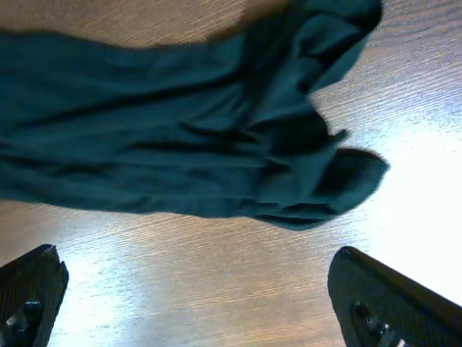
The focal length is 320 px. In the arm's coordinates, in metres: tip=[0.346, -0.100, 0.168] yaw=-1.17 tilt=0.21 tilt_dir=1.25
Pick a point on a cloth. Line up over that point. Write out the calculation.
Cloth: at (47, 118)
Going straight down, the gripper lands at: (230, 158)
Error right in the picture ≈ -0.163 m
Error up in the picture ≈ 0.029 m
Picture right, in the arm's axes = (cos(yaw), sin(yaw)) = (cos(-1.17), sin(-1.17)) = (0.390, -0.921)
Picture up, in the arm's axes = (-sin(yaw), cos(yaw)) = (0.921, 0.390)
Move = error right · picture right + error up · picture up = -0.163 · (0.390, -0.921) + 0.029 · (0.921, 0.390) = (-0.037, 0.161) m
Goal = tip + move = (0.346, -0.100) + (-0.037, 0.161) = (0.309, 0.061) m
Distance to move = √((-0.037)² + 0.161²) = 0.165 m
Lined up before the move (within 0.02 m)? 0.165 ≥ 0.02, so no
